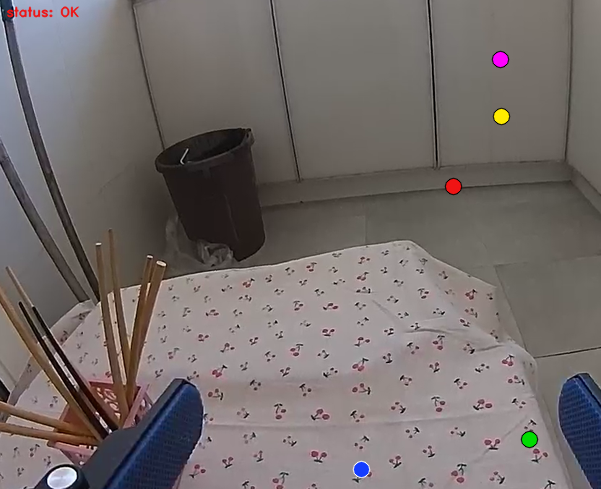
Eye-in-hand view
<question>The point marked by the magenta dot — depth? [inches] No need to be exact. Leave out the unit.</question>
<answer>41</answer>
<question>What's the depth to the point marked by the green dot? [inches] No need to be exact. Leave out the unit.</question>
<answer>13</answer>
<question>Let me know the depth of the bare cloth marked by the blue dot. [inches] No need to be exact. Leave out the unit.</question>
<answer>13</answer>
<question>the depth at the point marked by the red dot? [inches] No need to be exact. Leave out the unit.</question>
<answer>50</answer>
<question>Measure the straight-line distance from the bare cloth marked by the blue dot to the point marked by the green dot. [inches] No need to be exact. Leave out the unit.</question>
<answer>6</answer>
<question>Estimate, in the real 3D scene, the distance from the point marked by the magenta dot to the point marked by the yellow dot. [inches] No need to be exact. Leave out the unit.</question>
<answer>7</answer>
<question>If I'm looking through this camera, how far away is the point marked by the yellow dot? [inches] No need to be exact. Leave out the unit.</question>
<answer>44</answer>
